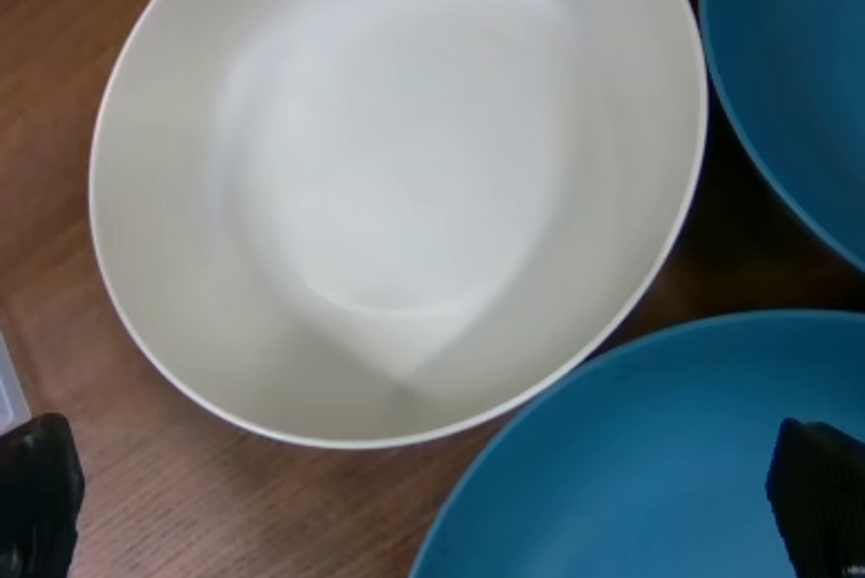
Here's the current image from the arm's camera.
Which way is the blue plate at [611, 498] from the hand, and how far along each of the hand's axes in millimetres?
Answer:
48 millimetres right, 95 millimetres down and 79 millimetres forward from the fingertips.
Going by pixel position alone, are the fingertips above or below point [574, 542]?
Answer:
In the image, the fingertips are above point [574, 542].
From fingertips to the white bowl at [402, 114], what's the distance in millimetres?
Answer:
193 millimetres.
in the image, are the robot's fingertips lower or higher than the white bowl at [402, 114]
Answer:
In the image, the robot's fingertips appear lower than the white bowl at [402, 114].
